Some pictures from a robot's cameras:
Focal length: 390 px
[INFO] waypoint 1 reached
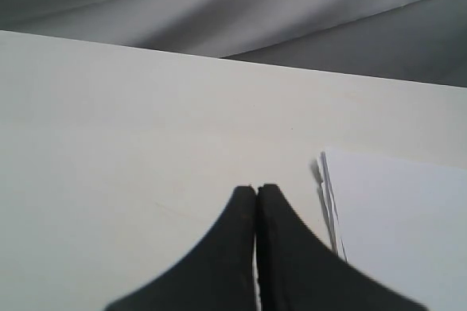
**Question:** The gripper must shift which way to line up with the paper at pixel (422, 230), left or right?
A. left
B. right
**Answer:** B

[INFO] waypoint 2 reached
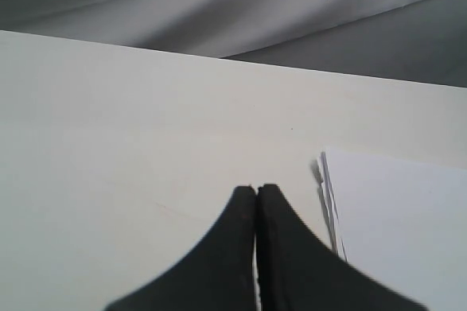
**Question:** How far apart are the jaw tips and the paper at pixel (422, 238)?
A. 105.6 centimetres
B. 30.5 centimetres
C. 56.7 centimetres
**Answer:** B

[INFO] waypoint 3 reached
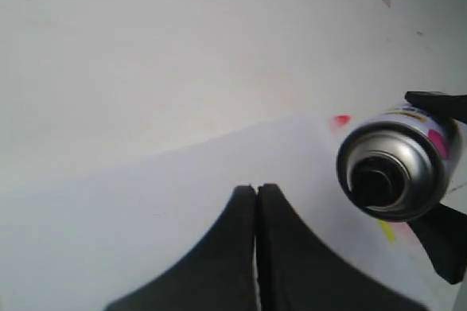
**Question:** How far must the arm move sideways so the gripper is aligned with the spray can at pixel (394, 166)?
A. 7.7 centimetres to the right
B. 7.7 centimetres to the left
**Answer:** A

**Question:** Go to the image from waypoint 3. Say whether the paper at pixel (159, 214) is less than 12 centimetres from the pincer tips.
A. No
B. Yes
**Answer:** A

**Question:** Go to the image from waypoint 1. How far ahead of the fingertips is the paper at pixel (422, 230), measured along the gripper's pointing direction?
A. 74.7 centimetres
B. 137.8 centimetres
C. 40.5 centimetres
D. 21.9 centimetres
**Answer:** D

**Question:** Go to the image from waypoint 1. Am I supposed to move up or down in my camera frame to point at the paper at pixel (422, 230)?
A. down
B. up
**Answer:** A

